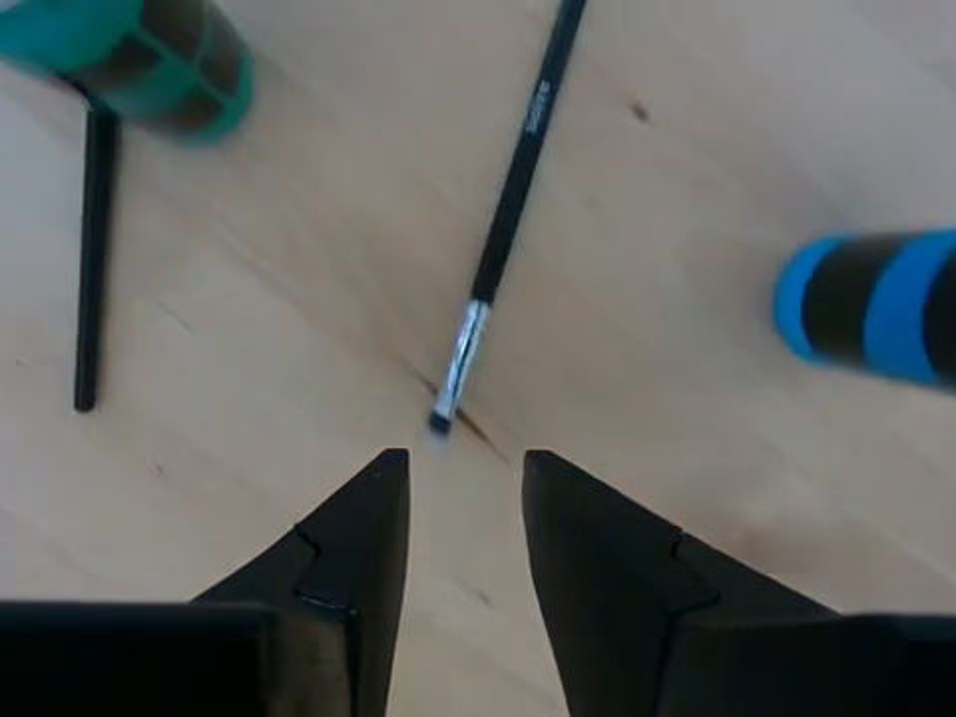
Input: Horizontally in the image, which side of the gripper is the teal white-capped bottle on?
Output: left
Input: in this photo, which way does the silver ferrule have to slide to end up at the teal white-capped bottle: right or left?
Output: left
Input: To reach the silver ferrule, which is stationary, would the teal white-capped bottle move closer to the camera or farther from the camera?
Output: farther
